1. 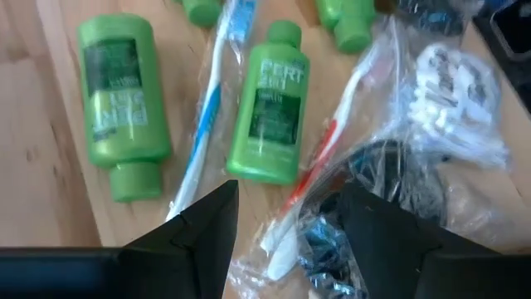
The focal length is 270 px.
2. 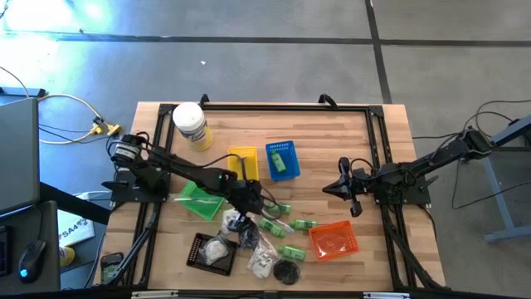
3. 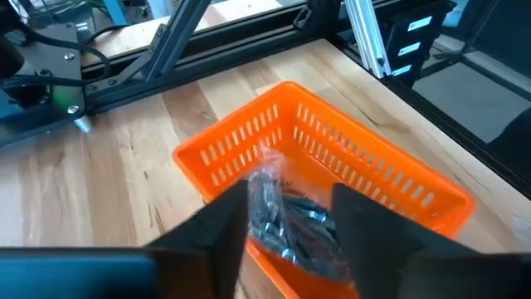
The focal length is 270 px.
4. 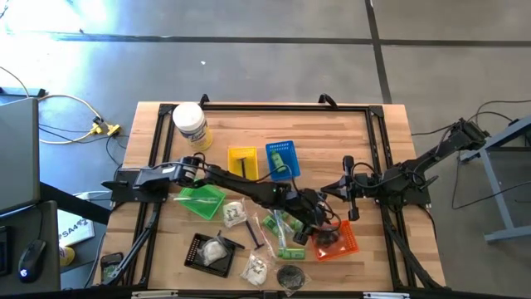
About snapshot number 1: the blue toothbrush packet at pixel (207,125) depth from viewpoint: 15.6 centimeters
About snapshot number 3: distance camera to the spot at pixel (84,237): 20.8 centimeters
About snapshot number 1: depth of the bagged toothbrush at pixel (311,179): 16.4 centimeters
